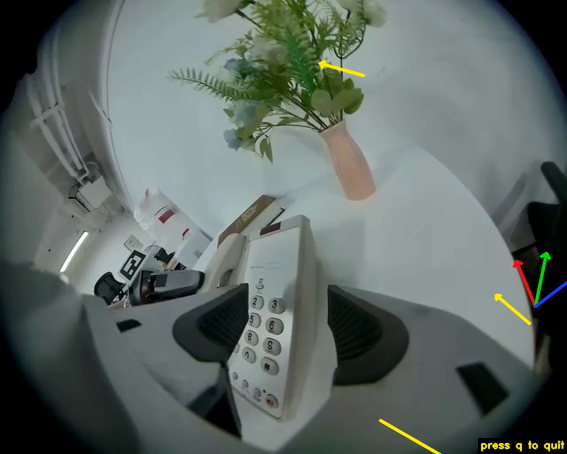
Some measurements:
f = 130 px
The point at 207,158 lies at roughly forty-five centimetres from the camera.
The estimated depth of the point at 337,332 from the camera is seven centimetres.
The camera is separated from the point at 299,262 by thirteen centimetres.
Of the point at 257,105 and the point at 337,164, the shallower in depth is the point at 257,105.
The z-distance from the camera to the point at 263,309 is twelve centimetres.
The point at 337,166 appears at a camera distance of nineteen centimetres.
